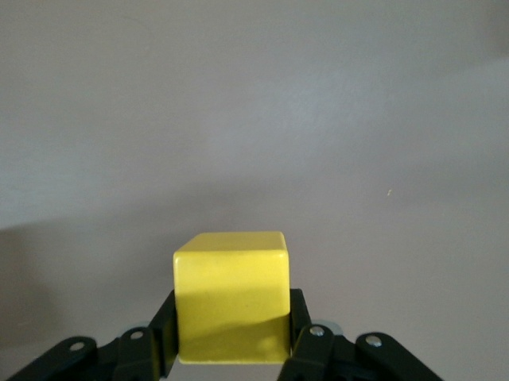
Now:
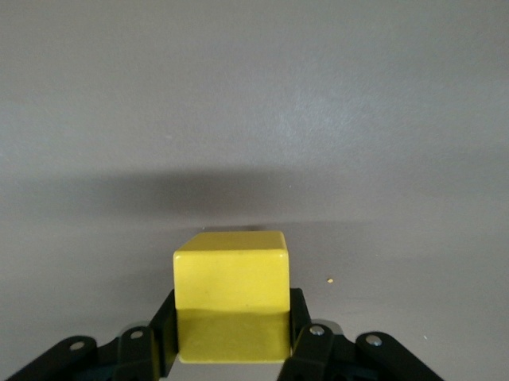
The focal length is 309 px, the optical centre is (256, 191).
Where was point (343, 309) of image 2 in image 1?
[399, 209]
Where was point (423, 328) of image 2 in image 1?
[442, 210]
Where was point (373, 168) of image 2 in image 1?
[401, 134]
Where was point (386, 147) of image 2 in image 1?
[405, 122]
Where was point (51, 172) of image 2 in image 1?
[242, 168]
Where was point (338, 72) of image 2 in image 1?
[375, 91]
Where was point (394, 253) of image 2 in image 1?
[420, 174]
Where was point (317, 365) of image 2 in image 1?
on the gripper
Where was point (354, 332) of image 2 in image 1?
[407, 220]
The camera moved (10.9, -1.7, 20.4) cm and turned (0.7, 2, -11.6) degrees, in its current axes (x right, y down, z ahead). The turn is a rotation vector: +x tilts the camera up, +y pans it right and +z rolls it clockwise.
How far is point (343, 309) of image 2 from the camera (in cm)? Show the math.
Same point in image 1: (399, 209)
Lens distortion: small
Without the rotation = (399, 209) rotated by (-0.7, -2, 11.6) degrees = (380, 239)
Disparity in y = 239 - 309 = -70 px
Pixels from centre = 239 - 191 = 48 px
Depth = (focal length * move down - pixels from centre * move ahead) / disparity = (309 * (-1.7) - 48 * 20.4) / (-70) = (-525.3 - 979.2) / (-70) = -1504.5 / (-70) = 21.5 cm
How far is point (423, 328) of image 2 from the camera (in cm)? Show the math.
Same point in image 1: (442, 210)
Lens distortion: small
Without the rotation = (442, 210) rotated by (-0.7, -2, 11.6) degrees = (420, 249)
Disparity in y = 249 - 328 = -79 px
Pixels from centre = 249 - 191 = 58 px
Depth = (focal length * move down - pixels from centre * move ahead) / disparity = (309 * (-1.7) - 58 * 20.4) / (-79) = (-525.3 - 1183.2) / (-79) = -1708.5 / (-79) = 21.6 cm
